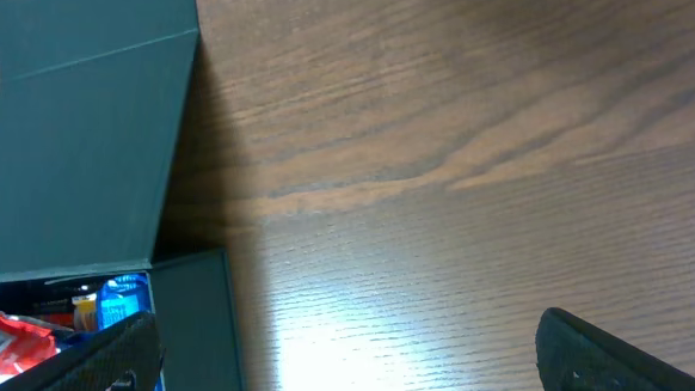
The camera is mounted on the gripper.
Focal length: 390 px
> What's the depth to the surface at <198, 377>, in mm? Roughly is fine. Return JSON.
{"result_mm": 243}
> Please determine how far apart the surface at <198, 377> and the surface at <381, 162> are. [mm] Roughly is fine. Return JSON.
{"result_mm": 183}
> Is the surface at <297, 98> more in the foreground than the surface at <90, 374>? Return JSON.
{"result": false}
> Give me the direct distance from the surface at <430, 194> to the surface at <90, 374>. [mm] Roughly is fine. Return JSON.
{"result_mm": 217}
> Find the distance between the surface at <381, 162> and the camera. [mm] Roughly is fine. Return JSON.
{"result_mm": 265}
